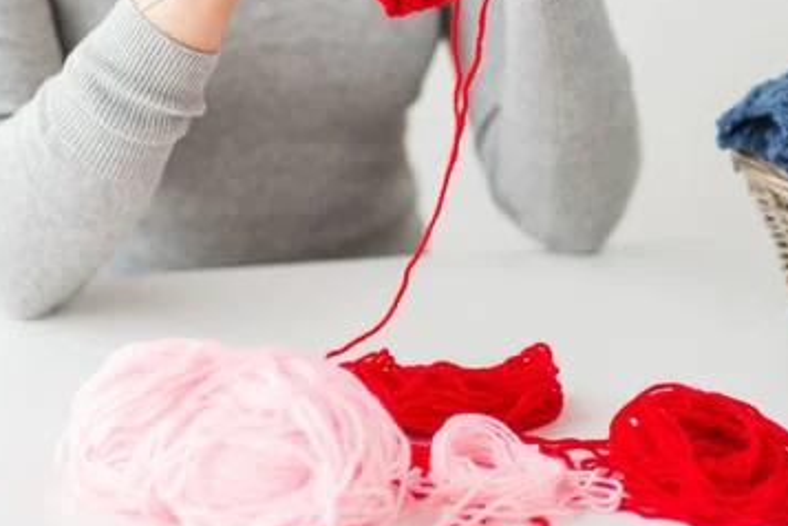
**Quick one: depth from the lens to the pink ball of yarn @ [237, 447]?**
around 97.2 cm

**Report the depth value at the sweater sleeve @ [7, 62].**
around 129.8 cm

